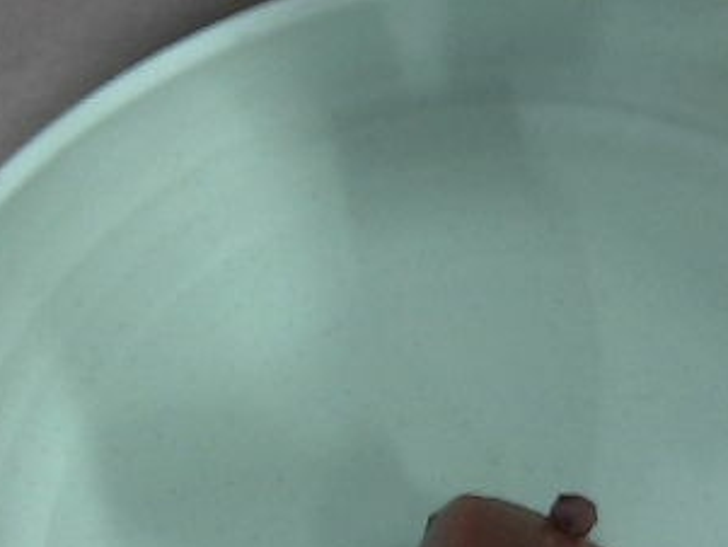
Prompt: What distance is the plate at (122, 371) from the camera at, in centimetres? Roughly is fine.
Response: 17 centimetres

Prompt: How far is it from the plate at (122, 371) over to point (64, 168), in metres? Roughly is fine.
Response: 0.03 metres

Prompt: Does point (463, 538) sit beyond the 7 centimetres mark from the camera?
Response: yes

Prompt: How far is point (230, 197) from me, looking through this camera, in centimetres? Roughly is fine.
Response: 16 centimetres

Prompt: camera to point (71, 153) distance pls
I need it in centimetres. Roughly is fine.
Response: 15 centimetres

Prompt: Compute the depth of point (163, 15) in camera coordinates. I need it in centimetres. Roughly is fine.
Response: 16 centimetres

